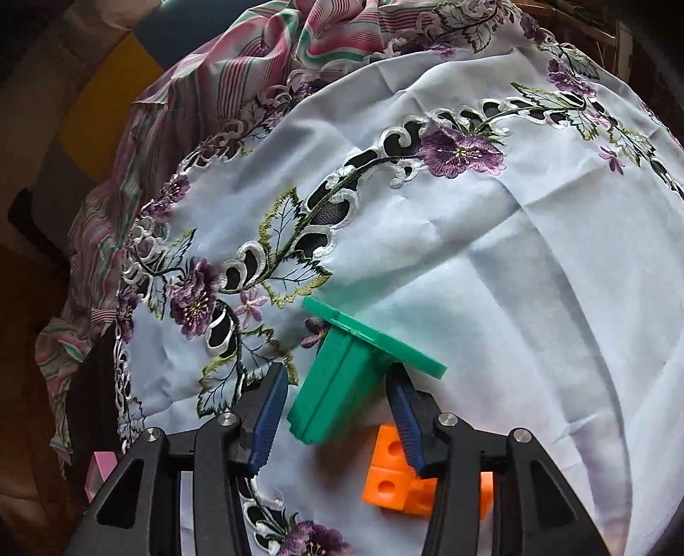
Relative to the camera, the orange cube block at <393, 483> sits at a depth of 9.3 cm.
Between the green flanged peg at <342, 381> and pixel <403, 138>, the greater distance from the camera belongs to pixel <403, 138>.
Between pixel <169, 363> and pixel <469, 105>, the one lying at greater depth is pixel <169, 363>.
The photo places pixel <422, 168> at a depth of 15.1 cm.
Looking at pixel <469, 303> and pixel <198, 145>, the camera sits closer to pixel <469, 303>.
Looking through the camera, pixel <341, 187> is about 16.3 cm away.
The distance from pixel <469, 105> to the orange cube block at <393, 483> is 25.7 cm.
